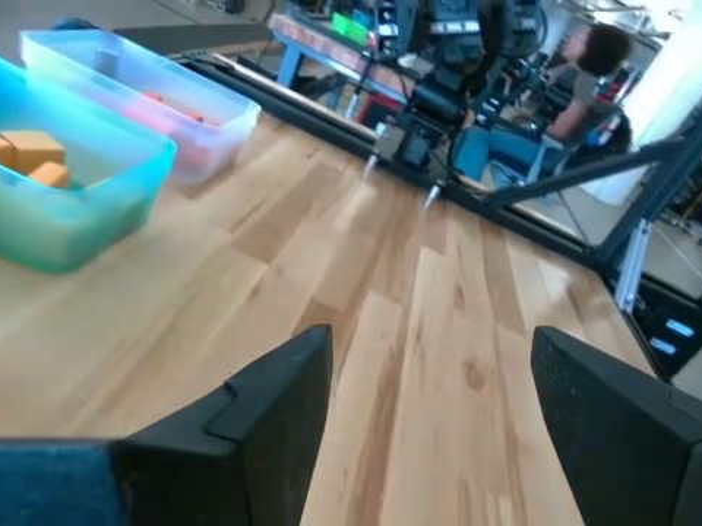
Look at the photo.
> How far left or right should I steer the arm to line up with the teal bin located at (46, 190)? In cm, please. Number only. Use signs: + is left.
+20.2
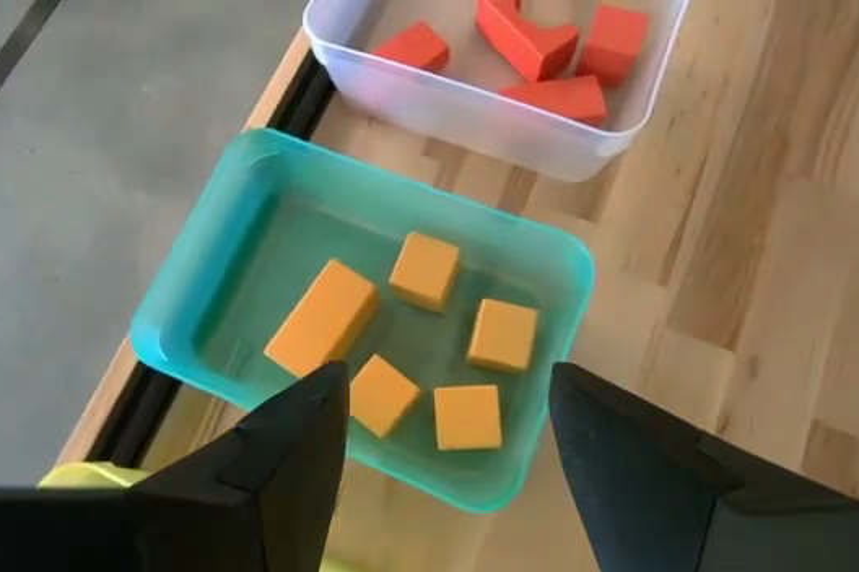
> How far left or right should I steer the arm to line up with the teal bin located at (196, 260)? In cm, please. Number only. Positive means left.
+11.7
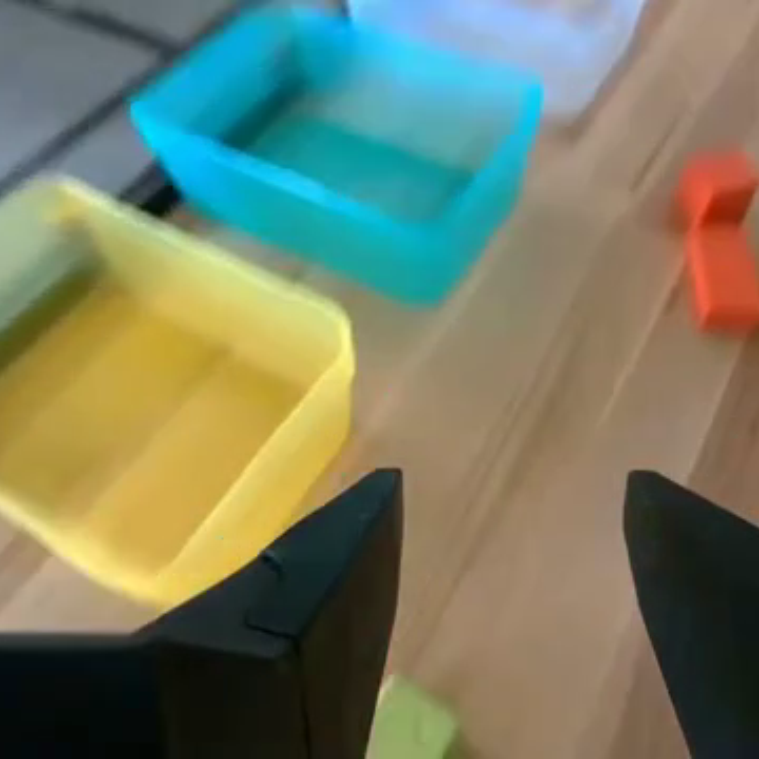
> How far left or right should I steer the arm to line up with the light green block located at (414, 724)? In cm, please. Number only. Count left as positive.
+2.8
